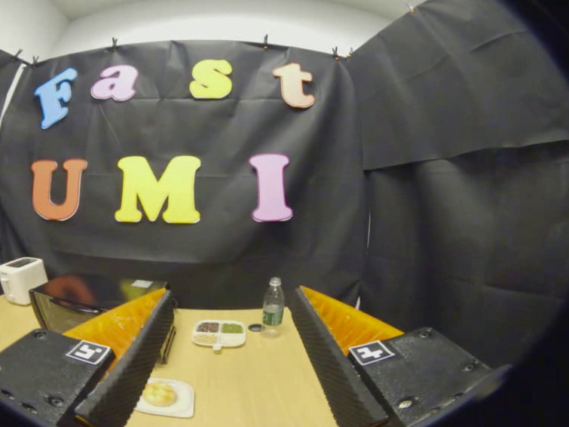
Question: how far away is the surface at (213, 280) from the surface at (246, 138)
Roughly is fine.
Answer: approx. 69cm

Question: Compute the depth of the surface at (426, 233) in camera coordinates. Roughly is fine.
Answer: approx. 78cm

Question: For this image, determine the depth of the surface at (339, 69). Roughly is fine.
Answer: approx. 111cm

